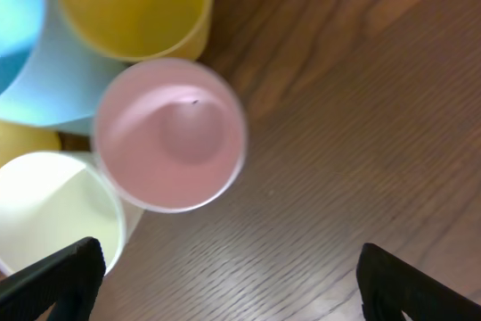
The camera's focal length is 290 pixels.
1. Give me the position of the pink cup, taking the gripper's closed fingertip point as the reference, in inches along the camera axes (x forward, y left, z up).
(4.6, 1.6, 2.0)
